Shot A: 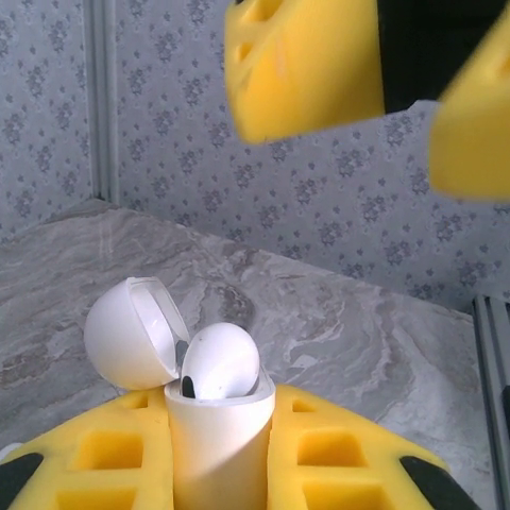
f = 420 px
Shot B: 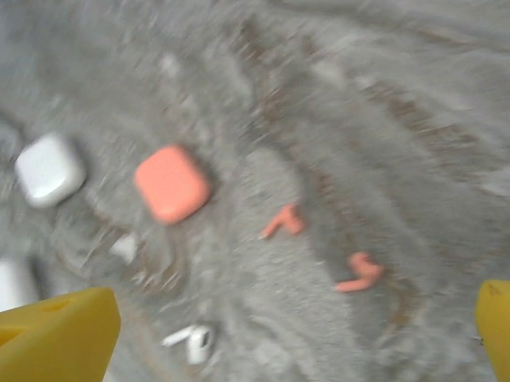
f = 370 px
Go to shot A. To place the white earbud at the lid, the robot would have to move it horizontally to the left in the image.
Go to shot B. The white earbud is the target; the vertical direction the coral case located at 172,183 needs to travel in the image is down.
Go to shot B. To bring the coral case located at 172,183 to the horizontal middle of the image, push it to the right.
